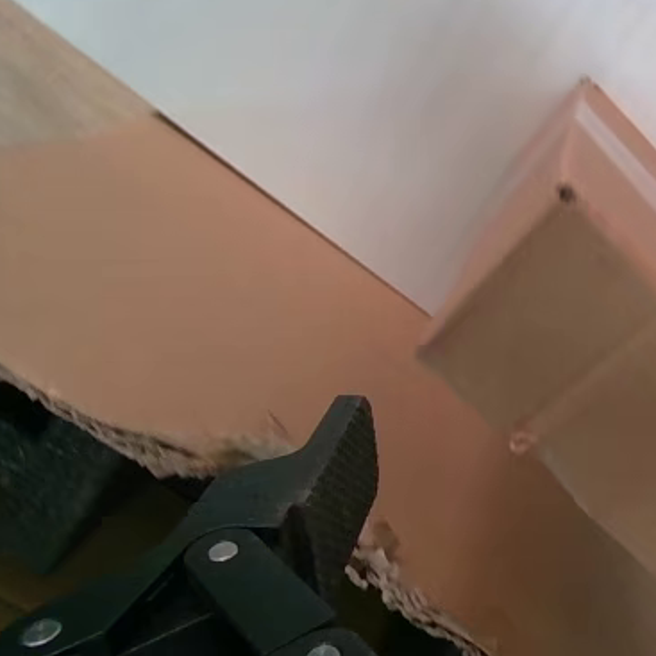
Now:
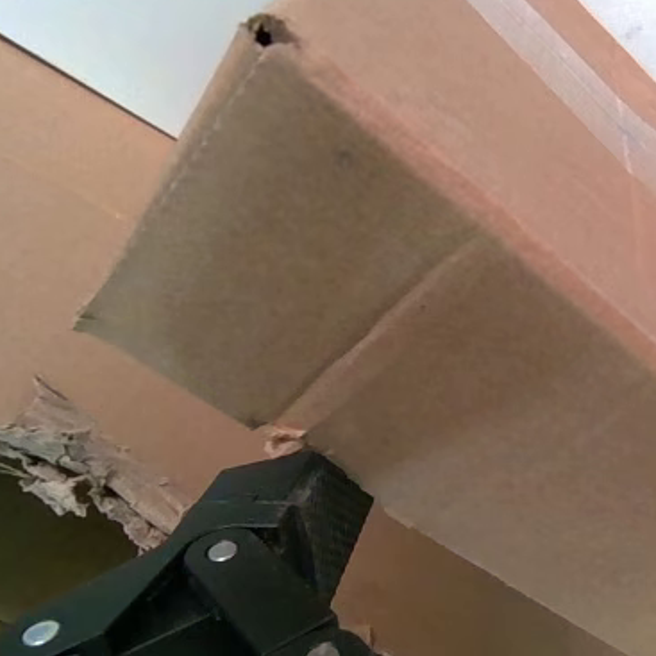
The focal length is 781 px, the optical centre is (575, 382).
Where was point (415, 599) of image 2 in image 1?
[527, 627]
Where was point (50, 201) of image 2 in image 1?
[268, 288]
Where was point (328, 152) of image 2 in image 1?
[596, 258]
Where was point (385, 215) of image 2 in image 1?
[622, 298]
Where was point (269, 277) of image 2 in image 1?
[540, 331]
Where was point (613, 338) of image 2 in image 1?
out of view
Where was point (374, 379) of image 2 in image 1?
[590, 405]
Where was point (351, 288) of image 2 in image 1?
[590, 342]
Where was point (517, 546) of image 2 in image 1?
out of view
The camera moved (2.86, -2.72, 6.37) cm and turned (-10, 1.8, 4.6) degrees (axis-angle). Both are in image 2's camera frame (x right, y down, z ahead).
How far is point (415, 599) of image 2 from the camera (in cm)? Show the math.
Same point in image 1: (527, 627)
Lens distortion: small
Corrected for the turn = (527, 627) rotated by (10, -1.8, -4.6) degrees = (518, 488)
Shift in y = 488 - 599 = -111 px
Pixels from centre = 488 - 382 = 106 px
Depth = (focal length * move down - pixels from centre * move ahead) / shift = (781 * (-2.72) - 106 * 6.37) / (-111) = (-2124.32 - 675.22) / (-111) = -2799.54 / (-111) = 25.2 cm
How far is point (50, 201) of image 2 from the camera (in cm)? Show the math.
Same point in image 1: (268, 288)
Lens distortion: small
Corrected for the turn = (268, 288) rotated by (10, -1.8, -4.6) degrees = (215, 171)
Shift in x = 215 - 50 = 165 px
Pixels from centre = 215 - 575 = -360 px
Depth = (focal length * move right - pixels from centre * move ahead) / shift = (781 * 2.86 - (-360) * 6.37) / 165 = (2233.66 - (-2293.2)) / 165 = 4526.86 / 165 = 27.4 cm
